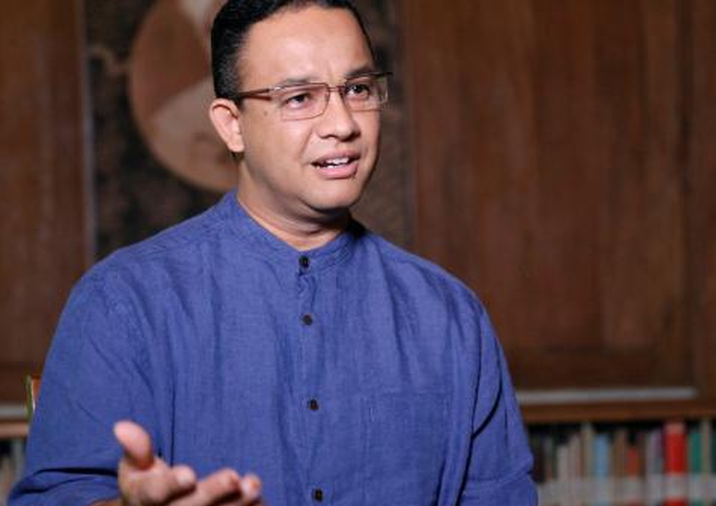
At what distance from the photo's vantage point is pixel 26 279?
3617 mm

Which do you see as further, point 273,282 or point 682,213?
point 682,213

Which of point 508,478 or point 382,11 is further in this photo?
point 382,11

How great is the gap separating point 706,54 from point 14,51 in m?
2.02

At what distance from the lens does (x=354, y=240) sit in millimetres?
2075

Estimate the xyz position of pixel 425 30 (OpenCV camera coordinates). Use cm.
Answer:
(20, -65, 373)

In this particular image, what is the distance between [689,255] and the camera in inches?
151

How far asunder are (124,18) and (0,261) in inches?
30.7

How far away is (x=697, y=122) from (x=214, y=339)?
231 centimetres

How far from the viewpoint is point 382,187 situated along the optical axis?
3710mm

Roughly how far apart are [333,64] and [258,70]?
12cm

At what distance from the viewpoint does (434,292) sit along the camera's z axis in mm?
2084

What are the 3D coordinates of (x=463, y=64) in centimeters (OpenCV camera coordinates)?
(31, -56, 375)

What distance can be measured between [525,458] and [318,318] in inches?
15.7

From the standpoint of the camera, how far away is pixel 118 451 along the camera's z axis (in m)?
1.73

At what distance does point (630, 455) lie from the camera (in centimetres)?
351

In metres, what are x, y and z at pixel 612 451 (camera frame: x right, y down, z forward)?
(0.70, 0.55, 3.51)

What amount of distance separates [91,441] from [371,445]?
0.43 m

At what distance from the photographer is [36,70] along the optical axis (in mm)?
3600

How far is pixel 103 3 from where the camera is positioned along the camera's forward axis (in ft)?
11.8

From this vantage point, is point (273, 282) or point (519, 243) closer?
point (273, 282)
